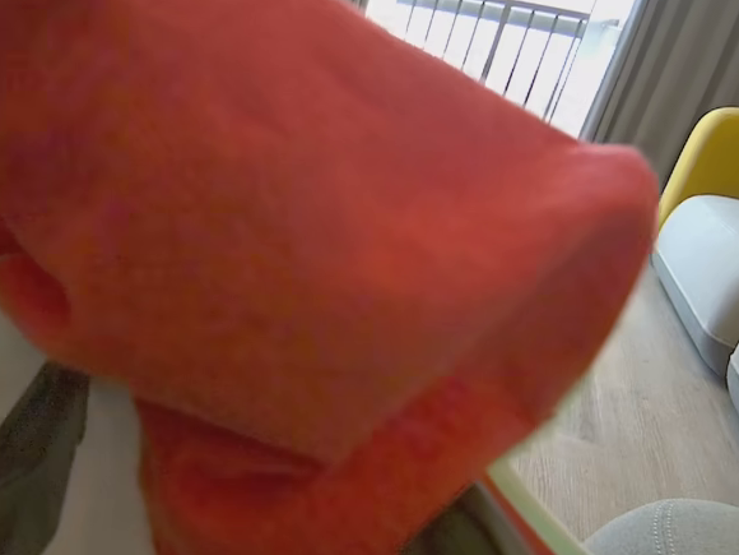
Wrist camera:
Comparing point (701,102) with point (728,402), the object at greater depth is point (701,102).
Point (616,10) sits 3.38 meters from the camera.
From the viewpoint of this photo, point (489,68) is 3.56 meters away.
Point (719,123) has a depth from the camera of 2.65 meters.
The distance between the lens and point (561,12) is 3.46 meters.
The z-distance from the camera to point (531,82) is 3.59 meters.
